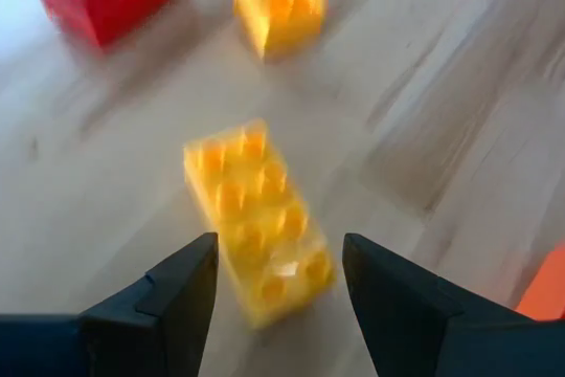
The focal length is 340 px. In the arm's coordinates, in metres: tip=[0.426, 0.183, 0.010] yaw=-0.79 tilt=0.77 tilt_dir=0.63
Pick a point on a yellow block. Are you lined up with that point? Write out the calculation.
Yellow block: pixel (255, 214)
Going straight down, the gripper lands at: (285, 252)
Error right in the picture ≈ -0.010 m
Error up in the picture ≈ 0.014 m
Picture right, in the arm's axes = (cos(yaw), sin(yaw)) = (cos(-0.79), sin(-0.79)) = (0.704, -0.710)
Picture up, in the arm's axes = (-sin(yaw), cos(yaw)) = (0.710, 0.704)
Move = error right × picture right + error up × picture up = -0.010 × (0.704, -0.710) + 0.014 × (0.710, 0.704) = (0.003, 0.017) m
Target = tip + move = (0.426, 0.183) + (0.003, 0.017) = (0.429, 0.200) m
Distance to move = √(0.003² + 0.017²) = 0.017 m
Lined up (within 0.02 m)? 0.017 < 0.02, so yes
